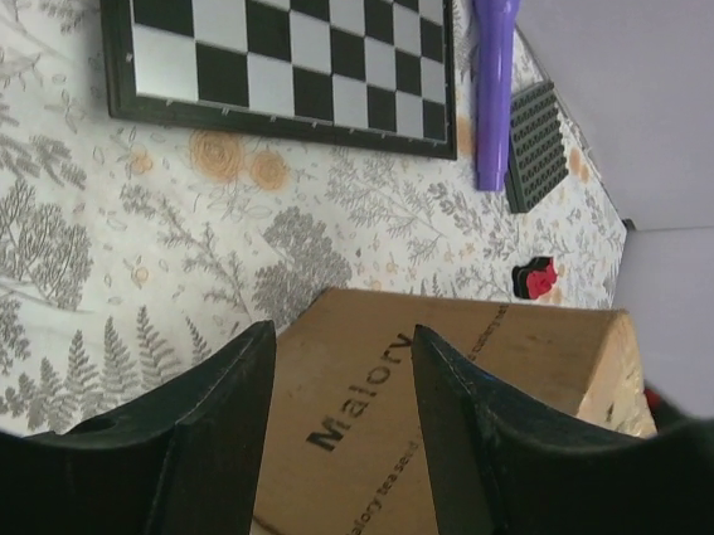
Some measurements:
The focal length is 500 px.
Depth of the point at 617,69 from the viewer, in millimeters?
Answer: Roughly 643mm from the viewpoint.
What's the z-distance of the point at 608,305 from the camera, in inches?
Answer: I'd say 33.0in.
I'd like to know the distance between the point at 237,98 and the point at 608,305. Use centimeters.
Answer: Best guess: 74.8cm.
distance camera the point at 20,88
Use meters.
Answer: Roughly 0.244m from the viewpoint.
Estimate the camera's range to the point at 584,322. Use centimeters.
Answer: Its depth is about 23.2cm.
